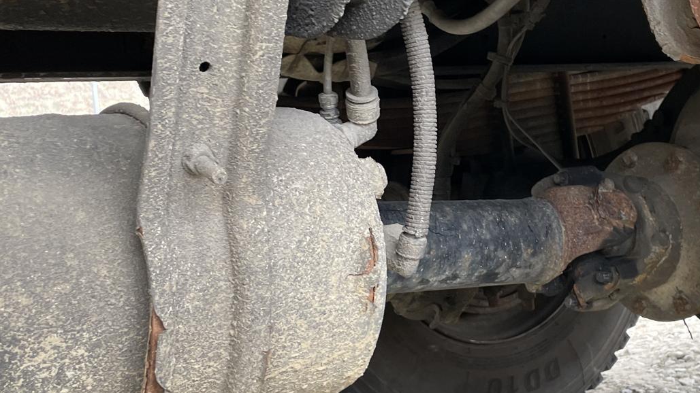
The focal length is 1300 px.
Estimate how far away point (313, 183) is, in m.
1.197
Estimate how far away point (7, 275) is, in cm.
106.3
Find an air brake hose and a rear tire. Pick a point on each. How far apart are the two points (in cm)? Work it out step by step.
Air brake hose: at (419, 144), depth ≈ 138.4 cm
Rear tire: at (479, 374), depth ≈ 249.9 cm
Difference across the image ≈ 41.1 cm
Depth difference = 249.9 − 138.4 = 111.5 cm
Distance = √(difference across the image² + depth difference²) = √(41.1² + 111.5²) = 118.8 cm
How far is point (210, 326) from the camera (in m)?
1.123
